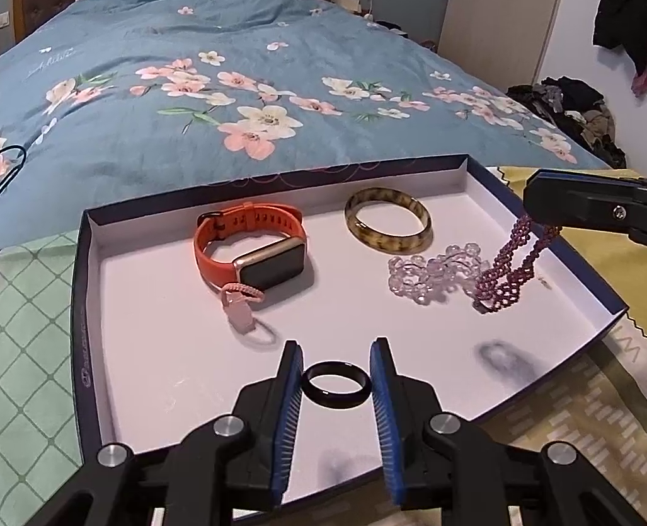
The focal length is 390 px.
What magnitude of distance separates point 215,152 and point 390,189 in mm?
240

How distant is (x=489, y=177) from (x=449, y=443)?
27.3 centimetres

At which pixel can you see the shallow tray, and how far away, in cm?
[84, 326], 16.0 cm

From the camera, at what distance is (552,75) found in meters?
1.582

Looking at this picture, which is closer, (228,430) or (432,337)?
(228,430)

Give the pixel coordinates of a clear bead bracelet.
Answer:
[424, 275]

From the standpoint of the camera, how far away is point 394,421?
0.084m

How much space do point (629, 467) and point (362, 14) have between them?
2531 mm

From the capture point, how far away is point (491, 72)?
1.982 m

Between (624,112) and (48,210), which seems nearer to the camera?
(48,210)

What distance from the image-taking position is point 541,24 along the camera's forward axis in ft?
4.988

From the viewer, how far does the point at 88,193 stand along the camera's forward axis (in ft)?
1.188

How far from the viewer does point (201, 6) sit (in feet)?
4.311

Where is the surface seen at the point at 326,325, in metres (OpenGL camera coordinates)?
(0.001, -0.033, -0.207)

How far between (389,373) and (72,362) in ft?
0.419

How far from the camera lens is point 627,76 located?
1172mm

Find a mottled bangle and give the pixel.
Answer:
(389,226)

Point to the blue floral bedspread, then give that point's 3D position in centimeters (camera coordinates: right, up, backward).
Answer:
(204, 99), at (-17.6, 23.8, -51.6)

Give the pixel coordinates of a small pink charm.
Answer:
(242, 304)

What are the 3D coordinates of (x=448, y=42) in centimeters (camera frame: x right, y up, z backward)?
(85.5, 151.0, -226.0)

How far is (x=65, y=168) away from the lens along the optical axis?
37.3 cm

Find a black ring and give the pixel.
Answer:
(335, 390)

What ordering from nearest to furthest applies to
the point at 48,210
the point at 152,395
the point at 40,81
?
the point at 152,395, the point at 48,210, the point at 40,81
